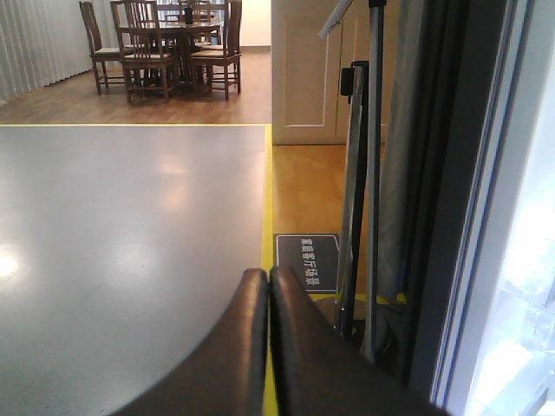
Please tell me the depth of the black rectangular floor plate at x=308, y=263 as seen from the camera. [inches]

roughly 70.8 inches

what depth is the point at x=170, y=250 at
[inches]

roughly 75.2 inches

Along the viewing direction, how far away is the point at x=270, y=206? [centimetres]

roughly 229.2 centimetres

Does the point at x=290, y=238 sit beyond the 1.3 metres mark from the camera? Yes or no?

yes

